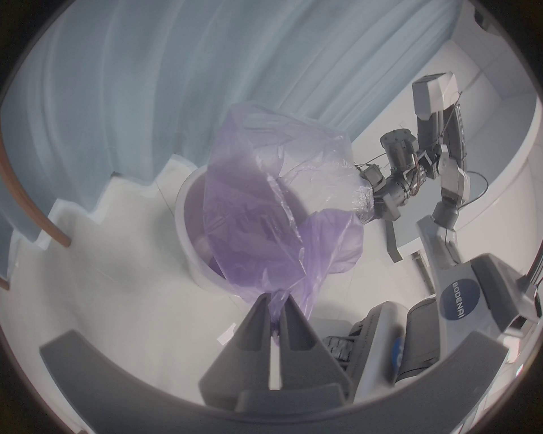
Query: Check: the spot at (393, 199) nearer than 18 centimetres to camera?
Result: Nope.
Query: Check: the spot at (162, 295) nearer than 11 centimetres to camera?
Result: Nope.
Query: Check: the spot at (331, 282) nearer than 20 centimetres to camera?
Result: Nope.
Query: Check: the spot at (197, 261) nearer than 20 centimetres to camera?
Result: Yep.
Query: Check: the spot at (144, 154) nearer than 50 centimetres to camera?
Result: Yep.
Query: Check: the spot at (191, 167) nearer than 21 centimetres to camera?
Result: Nope.
